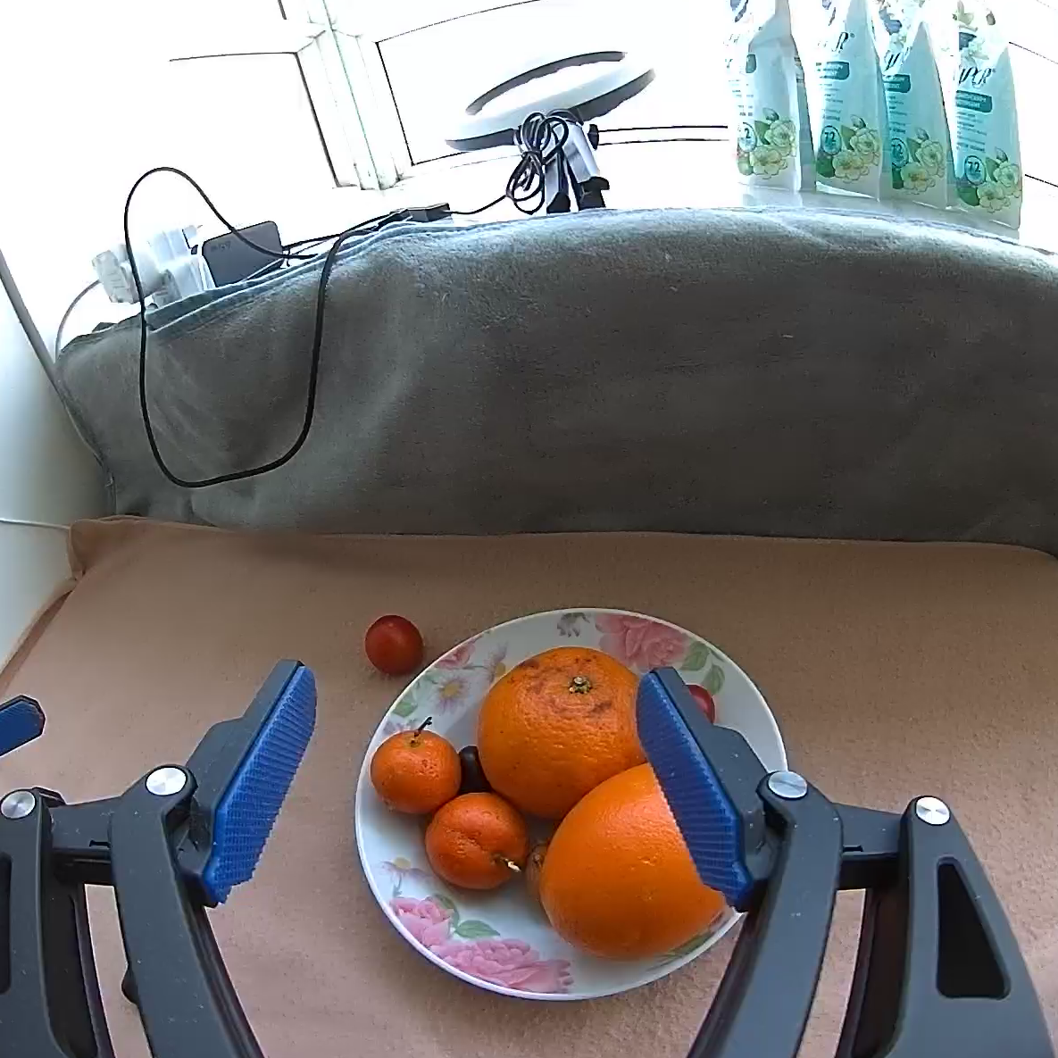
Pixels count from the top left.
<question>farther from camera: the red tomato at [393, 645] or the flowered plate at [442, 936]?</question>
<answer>The red tomato is further away.</answer>
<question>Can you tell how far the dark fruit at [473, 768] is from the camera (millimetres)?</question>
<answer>Around 219 mm.</answer>
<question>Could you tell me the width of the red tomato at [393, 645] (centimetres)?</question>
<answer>I'd put it at 3.3 cm.</answer>
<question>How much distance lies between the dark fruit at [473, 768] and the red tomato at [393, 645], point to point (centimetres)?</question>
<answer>About 8.8 cm apart.</answer>
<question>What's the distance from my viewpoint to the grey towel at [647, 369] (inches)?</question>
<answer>Roughly 9.2 in from the viewpoint.</answer>
